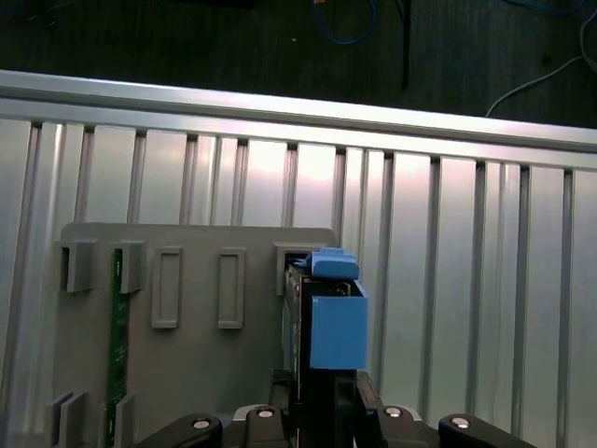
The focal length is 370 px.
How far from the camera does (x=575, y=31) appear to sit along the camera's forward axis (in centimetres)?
121.5

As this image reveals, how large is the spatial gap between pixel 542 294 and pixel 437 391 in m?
0.120

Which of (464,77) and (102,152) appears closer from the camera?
(102,152)

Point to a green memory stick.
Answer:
(117,317)

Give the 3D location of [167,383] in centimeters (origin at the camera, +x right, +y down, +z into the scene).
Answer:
(-9.6, 11.3, 26.7)

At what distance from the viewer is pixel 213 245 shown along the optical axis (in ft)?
0.897

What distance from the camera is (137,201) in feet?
0.921

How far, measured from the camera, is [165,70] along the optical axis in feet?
3.572

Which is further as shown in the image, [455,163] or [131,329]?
[455,163]

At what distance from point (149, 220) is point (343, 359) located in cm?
20.7

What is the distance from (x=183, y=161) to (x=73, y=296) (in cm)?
12.7

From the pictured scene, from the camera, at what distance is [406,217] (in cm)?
29.9

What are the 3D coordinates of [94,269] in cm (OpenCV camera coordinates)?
(-14.7, 2.9, 26.4)

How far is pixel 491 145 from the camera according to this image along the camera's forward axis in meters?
0.311

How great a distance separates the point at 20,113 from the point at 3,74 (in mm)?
31

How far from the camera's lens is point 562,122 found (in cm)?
119.2

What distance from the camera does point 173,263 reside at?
0.872 ft

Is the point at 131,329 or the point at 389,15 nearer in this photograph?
the point at 131,329
